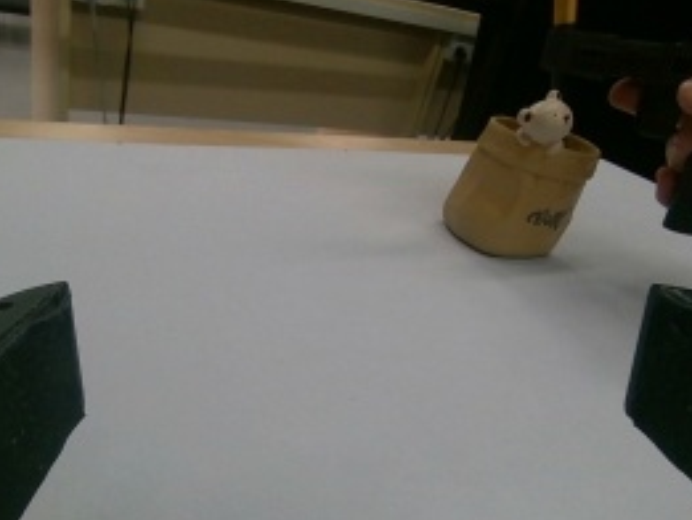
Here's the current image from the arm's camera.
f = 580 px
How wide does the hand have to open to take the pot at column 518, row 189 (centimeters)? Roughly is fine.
Roughly 8 cm.
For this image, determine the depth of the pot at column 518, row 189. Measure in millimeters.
Roughly 360 mm.
